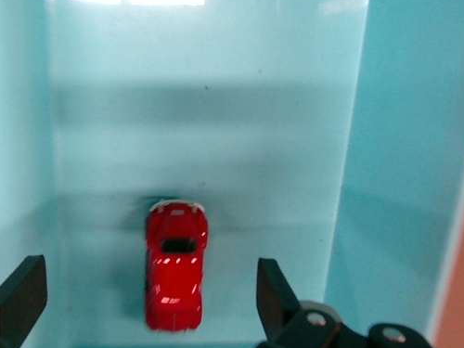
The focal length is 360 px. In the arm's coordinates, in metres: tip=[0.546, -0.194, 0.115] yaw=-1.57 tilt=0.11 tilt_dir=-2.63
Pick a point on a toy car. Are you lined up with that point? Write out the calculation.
Toy car: at (177, 233)
Where the gripper would land: (154, 183)
Offset right in the picture ~ 0.014 m
Offset up in the picture ~ -0.018 m
Picture right, in the arm's axes = (cos(yaw), sin(yaw)) = (cos(-1.57), sin(-1.57)) = (0.001, -1.000)
Picture up, in the arm's axes = (-sin(yaw), cos(yaw)) = (1.000, 0.001)
Move = offset right * picture right + offset up * picture up = 0.014 * (0.001, -1.000) + (-0.018) * (1.000, 0.001) = (-0.018, -0.014) m
New position = tip + move = (0.546, -0.194) + (-0.018, -0.014) = (0.528, -0.208) m
Distance to move = sqrt((-0.018)**2 + (-0.014)**2) = 0.023 m
Lined up (within 0.02 m)? 0.023 >= 0.02, so no
